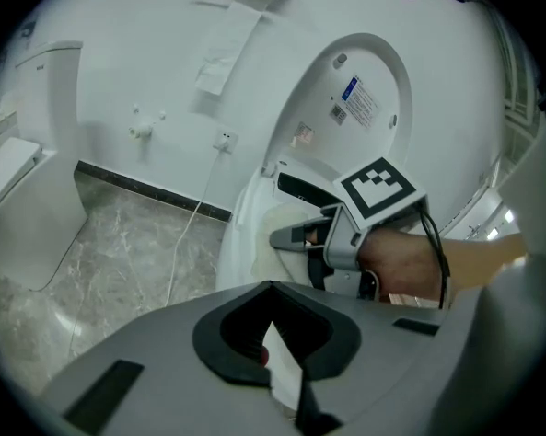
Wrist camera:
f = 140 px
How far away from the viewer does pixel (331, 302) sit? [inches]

Roughly 3.0 inches from the viewpoint.

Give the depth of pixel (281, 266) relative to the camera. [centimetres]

19.6 centimetres from the camera.

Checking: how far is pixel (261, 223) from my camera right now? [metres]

I'd estimate 0.244 metres.

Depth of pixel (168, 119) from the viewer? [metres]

Pixel (168, 119) sits about 0.386 metres away.

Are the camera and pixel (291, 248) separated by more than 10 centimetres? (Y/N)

Y.

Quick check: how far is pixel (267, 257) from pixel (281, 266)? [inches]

Somewhere around 1.0 inches.

